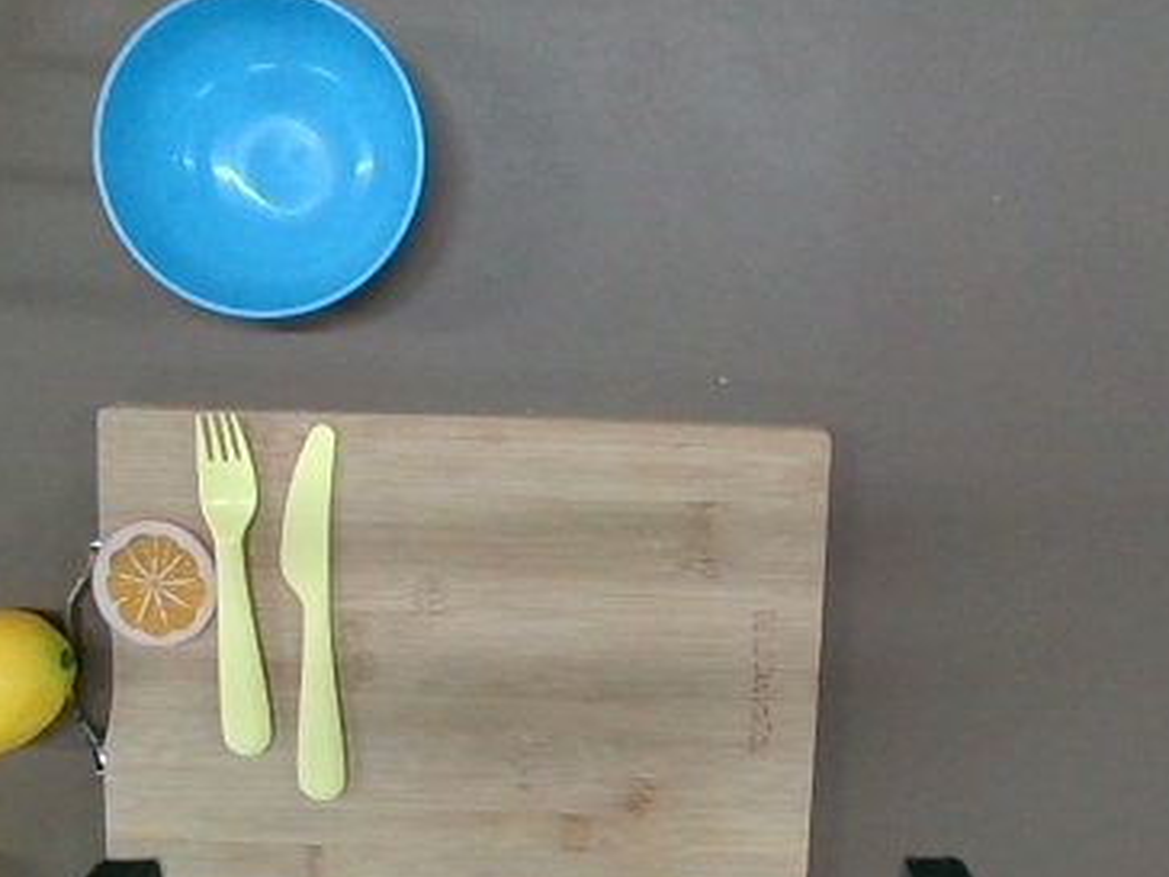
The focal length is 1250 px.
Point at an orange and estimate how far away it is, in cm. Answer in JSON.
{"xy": [149, 579], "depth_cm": 56.3}
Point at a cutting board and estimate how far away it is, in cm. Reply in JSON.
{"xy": [579, 608], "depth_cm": 56.8}
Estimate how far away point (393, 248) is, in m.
0.52
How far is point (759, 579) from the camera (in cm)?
56.8
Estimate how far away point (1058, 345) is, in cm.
56.6
